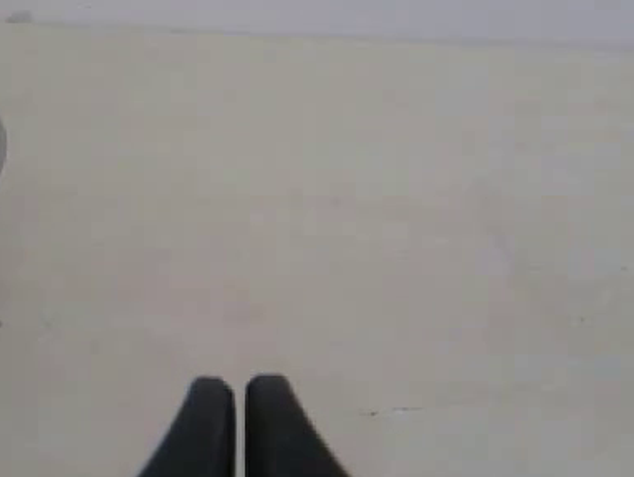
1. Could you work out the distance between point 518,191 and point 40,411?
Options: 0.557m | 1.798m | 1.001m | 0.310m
0.310m
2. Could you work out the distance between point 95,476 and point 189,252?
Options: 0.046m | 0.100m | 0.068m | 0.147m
0.147m
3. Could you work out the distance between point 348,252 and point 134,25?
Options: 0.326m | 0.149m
0.326m
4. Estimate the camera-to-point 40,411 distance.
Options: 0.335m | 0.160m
0.335m
